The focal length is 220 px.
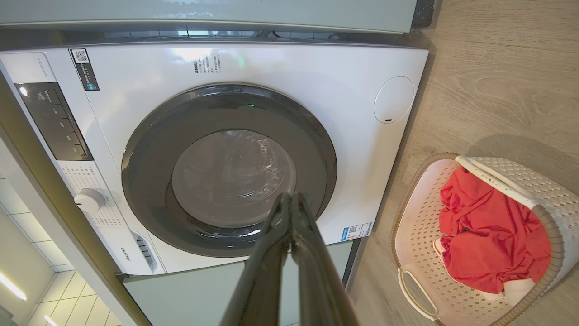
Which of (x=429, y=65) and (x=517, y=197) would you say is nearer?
(x=517, y=197)

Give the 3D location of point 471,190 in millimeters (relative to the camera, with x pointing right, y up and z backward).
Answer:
(317, -50, -374)

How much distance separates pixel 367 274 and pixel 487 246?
0.620 meters

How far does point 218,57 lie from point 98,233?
0.532 metres

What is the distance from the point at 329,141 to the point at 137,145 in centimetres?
39.5

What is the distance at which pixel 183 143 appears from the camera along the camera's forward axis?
464mm

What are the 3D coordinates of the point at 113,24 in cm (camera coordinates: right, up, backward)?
(-29.3, 23.2, -36.4)

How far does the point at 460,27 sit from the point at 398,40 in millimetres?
124

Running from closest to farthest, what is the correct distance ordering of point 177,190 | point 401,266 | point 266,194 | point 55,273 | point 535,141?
point 535,141, point 401,266, point 177,190, point 266,194, point 55,273

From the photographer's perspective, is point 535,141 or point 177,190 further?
point 177,190

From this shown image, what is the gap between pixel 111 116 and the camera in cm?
41.9

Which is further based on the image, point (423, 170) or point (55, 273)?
point (55, 273)

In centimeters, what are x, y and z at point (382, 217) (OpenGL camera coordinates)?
(33.0, -19.2, -76.7)

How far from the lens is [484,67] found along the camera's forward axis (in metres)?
0.417

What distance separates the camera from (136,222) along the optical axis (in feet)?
1.809

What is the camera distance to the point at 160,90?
414 millimetres

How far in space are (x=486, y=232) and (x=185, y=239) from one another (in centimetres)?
64.6

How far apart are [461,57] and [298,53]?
349 millimetres

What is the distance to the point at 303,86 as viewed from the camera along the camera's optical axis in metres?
0.467

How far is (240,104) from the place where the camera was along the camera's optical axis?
1.387 feet

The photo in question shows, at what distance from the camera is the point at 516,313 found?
29.1 cm

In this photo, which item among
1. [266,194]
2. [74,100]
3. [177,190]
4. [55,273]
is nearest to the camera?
[74,100]

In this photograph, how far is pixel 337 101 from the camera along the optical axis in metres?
0.499
